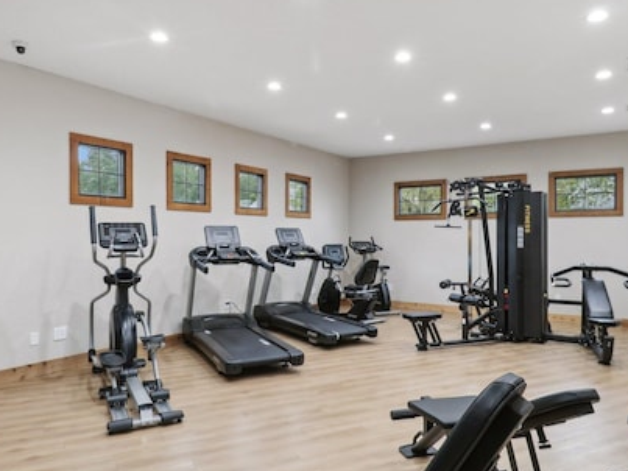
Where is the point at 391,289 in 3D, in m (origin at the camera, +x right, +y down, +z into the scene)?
(1.50, 1.04, 9.50)

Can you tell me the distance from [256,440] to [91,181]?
3506mm

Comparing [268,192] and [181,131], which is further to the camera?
[268,192]

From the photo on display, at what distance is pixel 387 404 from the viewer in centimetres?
394

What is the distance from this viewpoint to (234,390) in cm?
432

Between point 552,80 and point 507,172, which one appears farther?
point 507,172

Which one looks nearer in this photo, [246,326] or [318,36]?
[318,36]

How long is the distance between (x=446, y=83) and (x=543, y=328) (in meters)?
3.37

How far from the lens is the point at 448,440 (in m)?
1.14

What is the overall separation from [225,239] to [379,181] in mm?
4457

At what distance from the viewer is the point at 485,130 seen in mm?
7432

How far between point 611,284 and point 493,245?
71.5 inches

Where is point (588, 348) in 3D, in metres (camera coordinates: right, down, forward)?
(3.28, 1.36, 5.93)

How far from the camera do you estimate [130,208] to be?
5614 mm

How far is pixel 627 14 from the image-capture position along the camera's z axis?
370 centimetres

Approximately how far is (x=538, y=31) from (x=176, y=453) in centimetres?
412

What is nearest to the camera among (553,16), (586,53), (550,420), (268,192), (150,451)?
(550,420)

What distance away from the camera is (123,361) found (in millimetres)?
4112

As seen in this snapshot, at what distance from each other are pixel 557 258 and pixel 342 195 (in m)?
3.98

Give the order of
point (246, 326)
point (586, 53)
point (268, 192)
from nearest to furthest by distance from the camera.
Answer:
point (586, 53) < point (246, 326) < point (268, 192)

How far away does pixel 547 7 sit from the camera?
356 cm

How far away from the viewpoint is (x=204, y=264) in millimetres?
5855

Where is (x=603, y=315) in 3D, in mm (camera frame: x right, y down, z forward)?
(3236, 899, 5541)
